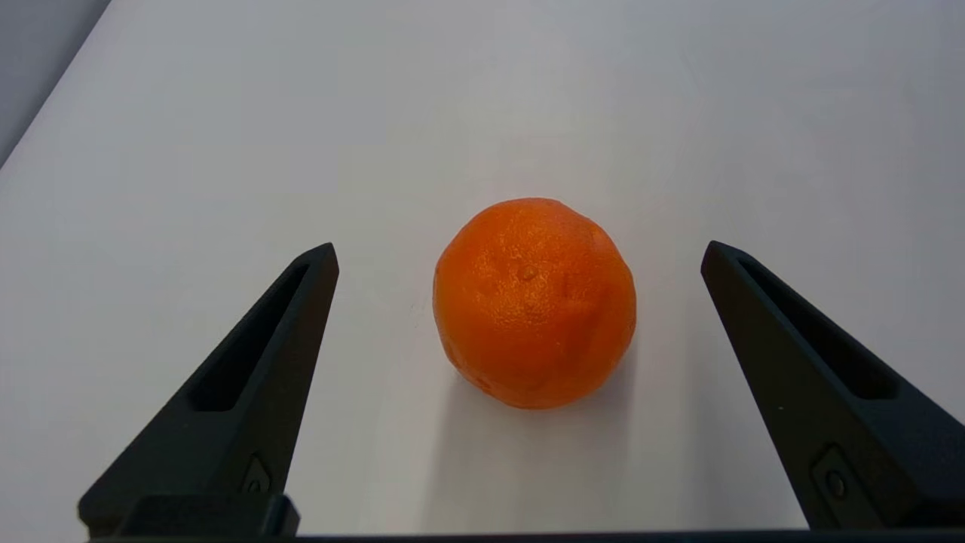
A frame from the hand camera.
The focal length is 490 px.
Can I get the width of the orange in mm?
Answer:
about 70 mm
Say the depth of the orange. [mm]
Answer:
about 148 mm
